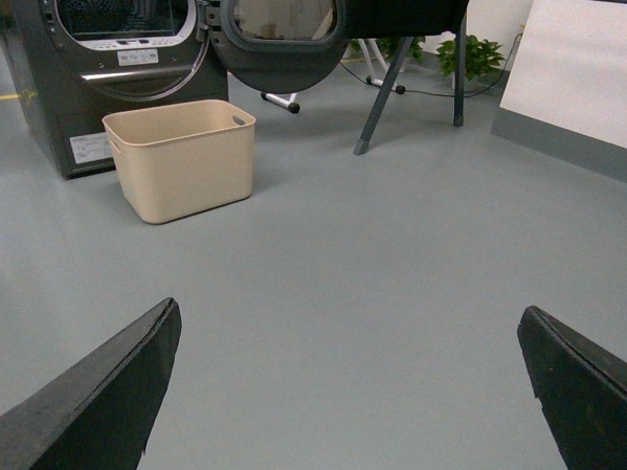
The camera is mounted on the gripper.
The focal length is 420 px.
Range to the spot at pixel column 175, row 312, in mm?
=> Approximately 98 millimeters.
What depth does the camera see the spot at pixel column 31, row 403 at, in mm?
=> Approximately 66 millimeters.
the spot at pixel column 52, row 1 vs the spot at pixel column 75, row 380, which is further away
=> The spot at pixel column 52, row 1.
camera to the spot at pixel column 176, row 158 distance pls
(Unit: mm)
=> Approximately 1049 millimeters.
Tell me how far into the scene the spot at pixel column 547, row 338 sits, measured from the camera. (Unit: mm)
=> Approximately 89 millimeters.
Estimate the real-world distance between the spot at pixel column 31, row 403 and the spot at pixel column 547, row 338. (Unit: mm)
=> Approximately 99 millimeters.
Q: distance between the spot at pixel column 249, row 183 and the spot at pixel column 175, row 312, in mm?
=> Approximately 1148 millimeters.
